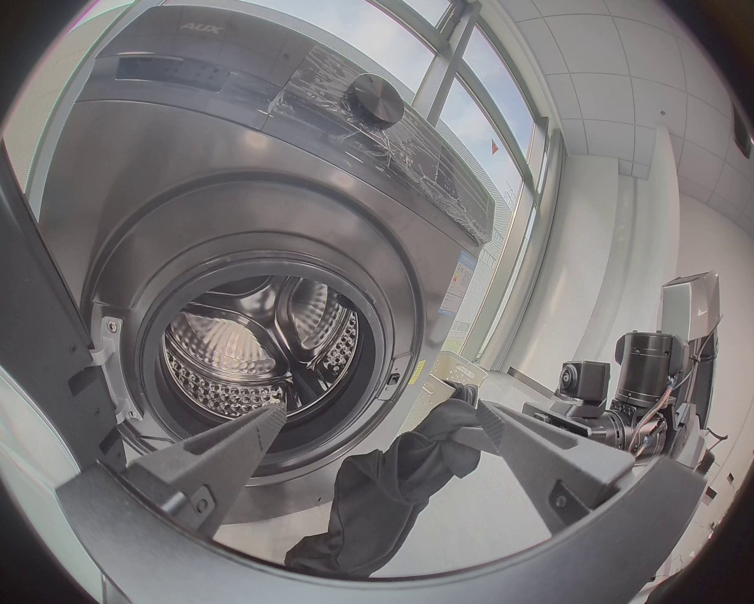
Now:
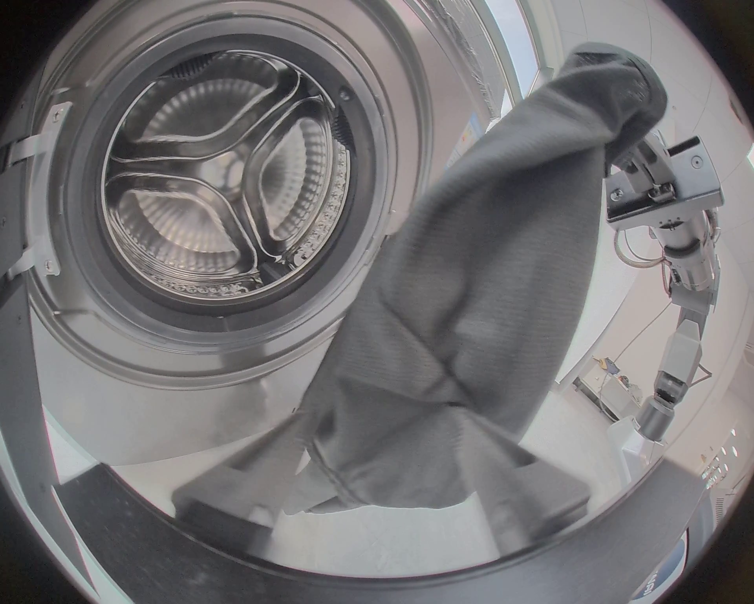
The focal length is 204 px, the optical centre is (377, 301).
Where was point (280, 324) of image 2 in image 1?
[307, 445]
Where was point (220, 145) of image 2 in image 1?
[253, 281]
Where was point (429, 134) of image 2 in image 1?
[420, 292]
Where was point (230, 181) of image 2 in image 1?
[265, 305]
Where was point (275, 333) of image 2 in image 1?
[303, 451]
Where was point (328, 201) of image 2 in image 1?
[350, 317]
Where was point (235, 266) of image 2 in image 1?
[272, 370]
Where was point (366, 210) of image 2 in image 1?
[371, 362]
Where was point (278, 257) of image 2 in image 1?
[308, 363]
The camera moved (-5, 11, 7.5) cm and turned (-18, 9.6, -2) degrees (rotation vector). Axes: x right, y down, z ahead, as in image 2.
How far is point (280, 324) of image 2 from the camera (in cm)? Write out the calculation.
Match in image 1: (307, 445)
Lens distortion: too large to triangulate
Estimated depth ≈ 25.2 cm
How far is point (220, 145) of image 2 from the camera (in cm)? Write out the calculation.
Match in image 1: (253, 281)
Lens distortion: too large to triangulate
Estimated depth ≈ 25.2 cm
